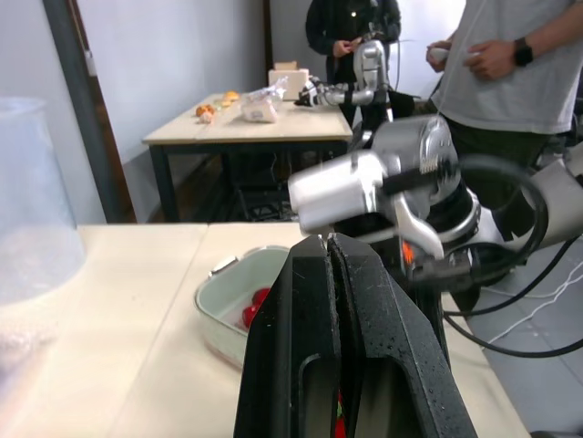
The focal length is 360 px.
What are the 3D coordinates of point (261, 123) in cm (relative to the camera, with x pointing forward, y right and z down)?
(151.1, -13.0, -40.2)

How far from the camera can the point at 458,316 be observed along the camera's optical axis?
0.429 meters

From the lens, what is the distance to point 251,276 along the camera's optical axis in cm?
47.4

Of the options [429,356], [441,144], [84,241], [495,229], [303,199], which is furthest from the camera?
[84,241]

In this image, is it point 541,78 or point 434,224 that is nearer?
point 434,224

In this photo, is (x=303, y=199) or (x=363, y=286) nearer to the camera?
(x=363, y=286)

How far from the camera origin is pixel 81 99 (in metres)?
1.090

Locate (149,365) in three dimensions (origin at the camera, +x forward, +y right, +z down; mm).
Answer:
(399, -160, 163)

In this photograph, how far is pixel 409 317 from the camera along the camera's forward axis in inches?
2.57

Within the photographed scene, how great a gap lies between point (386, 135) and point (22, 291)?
1.826 ft

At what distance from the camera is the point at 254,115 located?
149.5cm

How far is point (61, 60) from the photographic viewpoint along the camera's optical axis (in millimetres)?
1036

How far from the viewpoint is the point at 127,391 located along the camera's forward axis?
0.371m

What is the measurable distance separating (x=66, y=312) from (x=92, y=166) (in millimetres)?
832

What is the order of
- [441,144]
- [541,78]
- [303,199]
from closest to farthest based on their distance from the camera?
[303,199], [441,144], [541,78]

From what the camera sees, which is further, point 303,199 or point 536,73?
point 536,73

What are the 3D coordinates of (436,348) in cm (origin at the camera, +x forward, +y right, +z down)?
(6.2, 2.5, 2.2)

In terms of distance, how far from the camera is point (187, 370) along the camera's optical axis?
0.390 meters

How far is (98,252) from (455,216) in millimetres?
595

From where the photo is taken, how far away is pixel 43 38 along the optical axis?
96.7 cm

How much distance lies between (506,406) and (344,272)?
370mm

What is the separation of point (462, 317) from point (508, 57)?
2.592ft

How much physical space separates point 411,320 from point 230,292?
0.403 m
